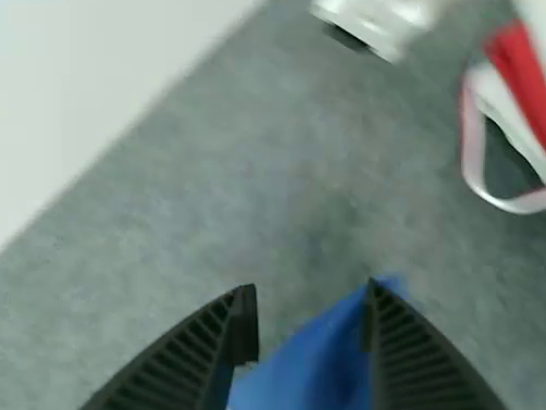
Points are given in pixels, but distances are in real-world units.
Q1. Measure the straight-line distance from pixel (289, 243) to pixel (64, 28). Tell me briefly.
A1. They're about 26.2 centimeters apart.

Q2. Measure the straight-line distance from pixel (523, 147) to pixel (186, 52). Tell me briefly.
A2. They're about 34.6 centimeters apart.

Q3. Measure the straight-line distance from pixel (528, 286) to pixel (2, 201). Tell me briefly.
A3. They're about 44.9 centimeters apart.

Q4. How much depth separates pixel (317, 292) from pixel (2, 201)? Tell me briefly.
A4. Just about 8.0 centimeters.

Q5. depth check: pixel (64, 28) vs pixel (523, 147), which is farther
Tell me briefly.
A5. That would be pixel (64, 28).

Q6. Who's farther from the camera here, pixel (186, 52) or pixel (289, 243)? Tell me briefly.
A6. Pixel (186, 52).

